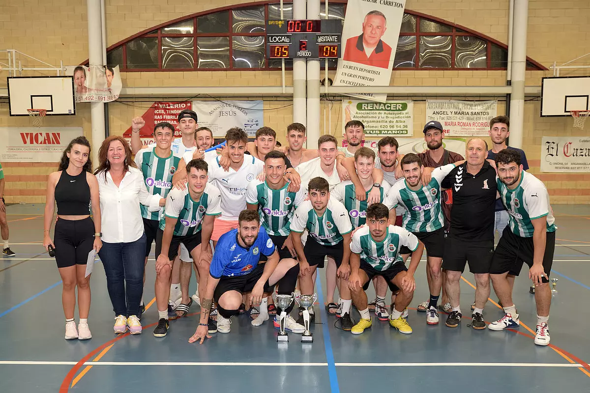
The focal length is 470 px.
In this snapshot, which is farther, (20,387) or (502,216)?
(502,216)

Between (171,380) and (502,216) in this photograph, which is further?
(502,216)

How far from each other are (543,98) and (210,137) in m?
13.1

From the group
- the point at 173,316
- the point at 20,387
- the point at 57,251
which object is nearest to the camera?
the point at 20,387

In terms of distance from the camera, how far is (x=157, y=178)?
6.05 meters

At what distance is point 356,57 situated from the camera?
52.1 feet

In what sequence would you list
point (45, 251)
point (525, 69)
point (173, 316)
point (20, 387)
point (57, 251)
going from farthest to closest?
point (525, 69) > point (45, 251) > point (173, 316) > point (57, 251) > point (20, 387)

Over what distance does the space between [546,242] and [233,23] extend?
14037 mm

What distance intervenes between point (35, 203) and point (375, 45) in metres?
13.4

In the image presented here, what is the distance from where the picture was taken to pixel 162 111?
55.1 ft

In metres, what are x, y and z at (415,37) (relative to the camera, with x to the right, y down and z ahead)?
(4.17, -5.53, 16.45)

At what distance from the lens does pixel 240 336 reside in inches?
207

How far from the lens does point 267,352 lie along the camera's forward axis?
4812 mm

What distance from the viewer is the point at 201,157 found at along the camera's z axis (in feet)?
19.6

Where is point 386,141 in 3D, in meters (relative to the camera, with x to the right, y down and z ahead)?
(1.13, -0.68, 5.87)

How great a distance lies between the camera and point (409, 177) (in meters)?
5.37

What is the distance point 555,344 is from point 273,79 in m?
13.3

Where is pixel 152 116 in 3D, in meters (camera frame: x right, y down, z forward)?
(-5.04, -2.84, 16.80)

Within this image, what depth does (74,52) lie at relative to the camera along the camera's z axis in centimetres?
1678

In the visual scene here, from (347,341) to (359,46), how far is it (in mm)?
12662

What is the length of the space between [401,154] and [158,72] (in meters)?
9.03

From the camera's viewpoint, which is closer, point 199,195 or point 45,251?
point 199,195

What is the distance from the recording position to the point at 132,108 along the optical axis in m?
16.8
